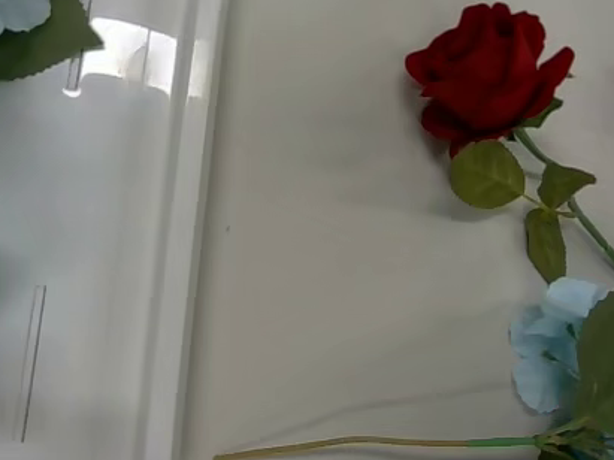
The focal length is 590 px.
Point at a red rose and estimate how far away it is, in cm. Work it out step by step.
Position in the image: (489, 73)
Edges: (423, 126), (542, 28)
Size in pixels = sqrt((542 - 423)^2 + (126 - 28)^2) = 154 px
Real size ≈ 9.0 cm
Distance from the camera = focal length * real size / size in pixels = 590 * 9.0 / 154 = 34.5 cm
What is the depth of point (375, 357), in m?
0.347
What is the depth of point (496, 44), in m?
0.327
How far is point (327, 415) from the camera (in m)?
0.333
